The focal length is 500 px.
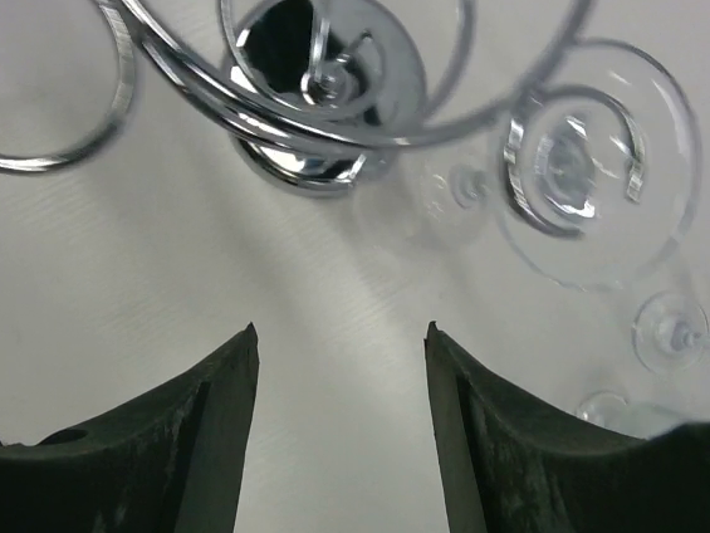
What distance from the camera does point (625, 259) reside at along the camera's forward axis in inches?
15.65

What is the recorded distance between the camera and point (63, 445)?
0.228 feet

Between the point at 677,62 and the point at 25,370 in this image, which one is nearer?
the point at 25,370

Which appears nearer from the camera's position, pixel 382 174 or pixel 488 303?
pixel 382 174

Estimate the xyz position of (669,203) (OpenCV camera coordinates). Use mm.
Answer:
(260, -52, 401)

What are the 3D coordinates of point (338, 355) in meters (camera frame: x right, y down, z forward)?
(-0.012, 0.066, 0.368)

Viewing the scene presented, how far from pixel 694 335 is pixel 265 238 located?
363 mm

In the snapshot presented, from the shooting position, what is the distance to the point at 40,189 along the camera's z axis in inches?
13.25

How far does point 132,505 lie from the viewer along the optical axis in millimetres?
67

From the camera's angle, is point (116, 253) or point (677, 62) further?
point (677, 62)

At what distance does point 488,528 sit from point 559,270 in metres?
0.346

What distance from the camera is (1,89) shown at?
331 mm

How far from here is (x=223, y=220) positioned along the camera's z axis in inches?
13.92

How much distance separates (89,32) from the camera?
337 millimetres

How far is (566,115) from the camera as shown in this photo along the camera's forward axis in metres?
0.386

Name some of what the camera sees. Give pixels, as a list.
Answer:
- clear wine glass [591, 161]

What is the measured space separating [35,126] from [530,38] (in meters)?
0.364

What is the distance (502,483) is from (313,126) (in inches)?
11.86
